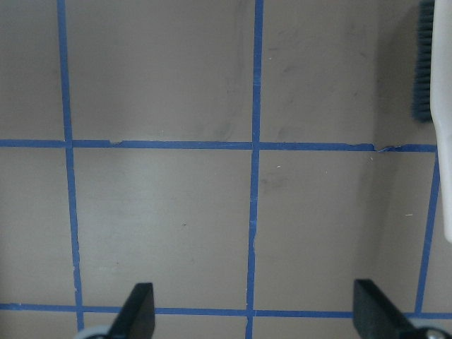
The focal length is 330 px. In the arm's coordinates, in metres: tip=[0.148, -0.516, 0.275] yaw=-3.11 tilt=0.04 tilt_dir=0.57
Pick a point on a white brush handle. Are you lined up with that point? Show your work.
White brush handle: pixel (441, 45)
Spot straight below the gripper: (244, 189)
Error right in the image: about 0.214 m
Error up in the image: about 0.165 m
Image right, in the arm's axes = (cos(yaw), sin(yaw)) = (cos(-3.11), sin(-3.11)) = (-1.000, -0.032)
Image up, in the arm's axes = (-sin(yaw), cos(yaw)) = (0.032, -1.000)
Move = error right * image right + error up * image up = 0.214 * (-1.000, -0.032) + 0.165 * (0.032, -1.000) = (-0.209, -0.172) m
New position = tip + move = (0.148, -0.516) + (-0.209, -0.172) = (-0.061, -0.688) m
Distance to move = sqrt((-0.209)^2 + (-0.172)^2) = 0.271 m
Lined up (within 0.02 m)? 0.271 >= 0.02, so no
